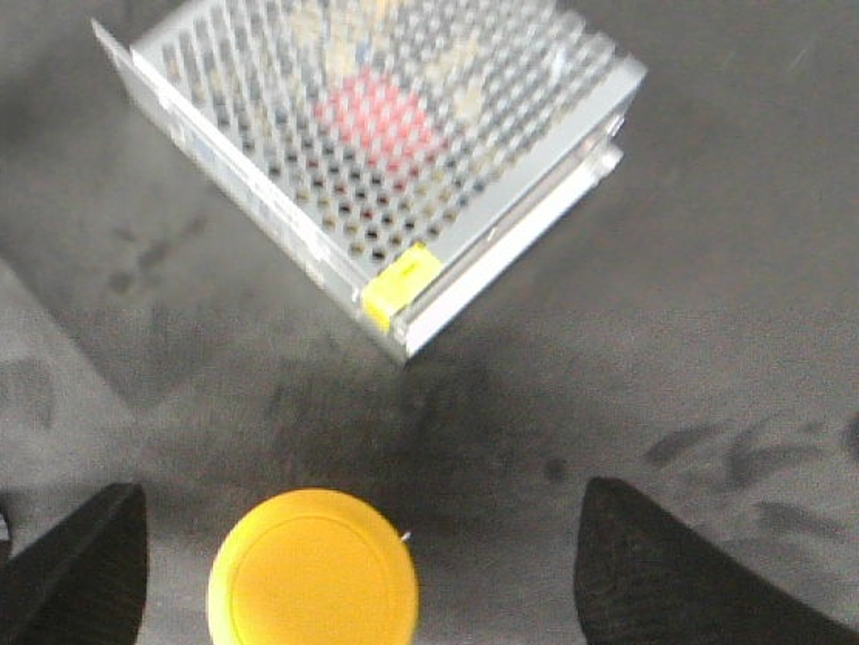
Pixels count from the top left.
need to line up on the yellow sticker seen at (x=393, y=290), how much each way Translate 0.8 cm right and 1.3 cm up.
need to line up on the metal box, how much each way Translate 1.2 cm right and 4.8 cm up.
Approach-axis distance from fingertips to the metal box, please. 11.7 cm or so.
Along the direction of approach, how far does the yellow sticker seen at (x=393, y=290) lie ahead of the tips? Looks like 9.0 cm.
